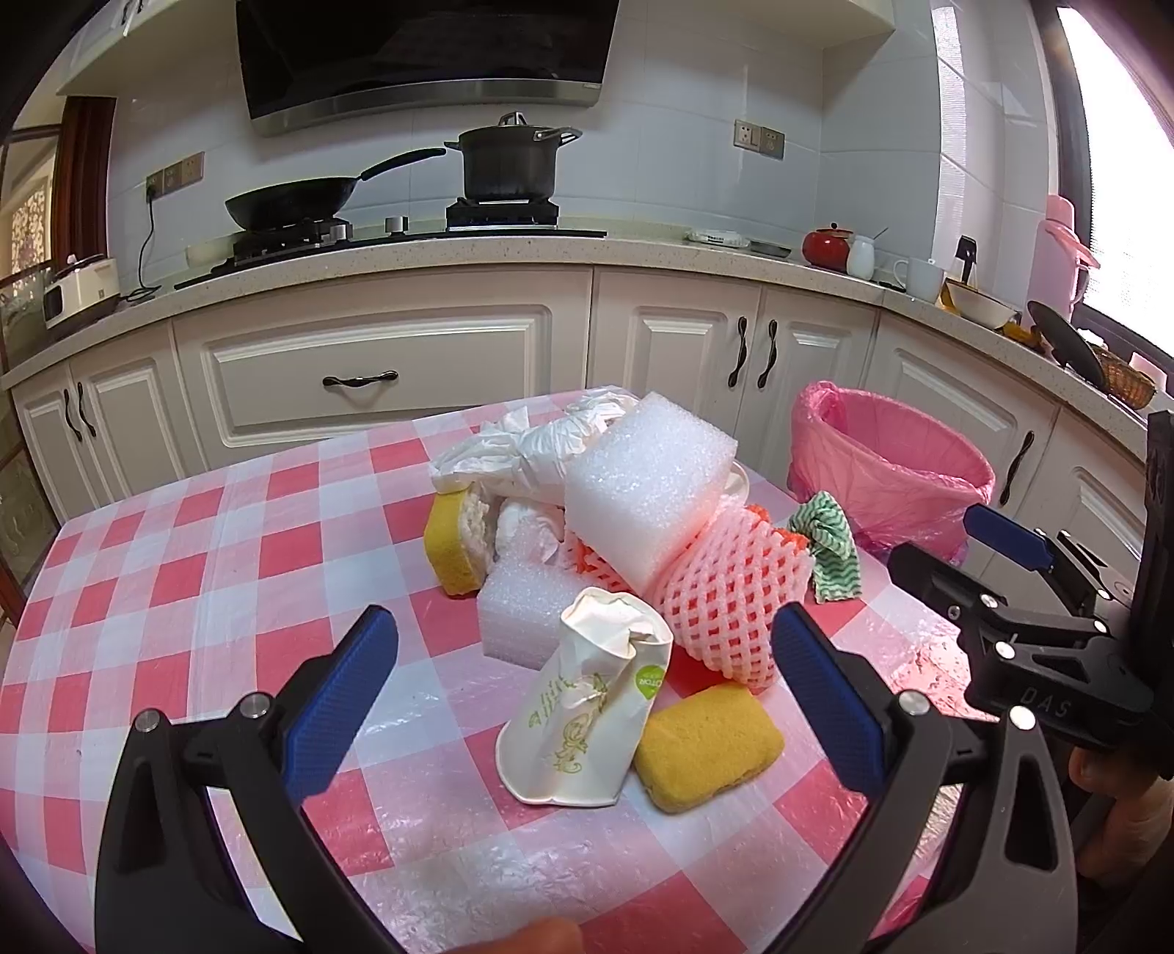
direction to move the yellow sponge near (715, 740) to reach the black pot near (507, 157), left or right: left
toward the black pot near (507, 157), the camera-relative depth direction for the yellow sponge: farther
The photo shows the yellow sponge, relative to the wok, on the right.
The horizontal direction the white foam block near (642, 492) must move in the image to reach the wok is left.
toward the wok, the camera-relative depth direction for the white foam block near (642, 492): farther
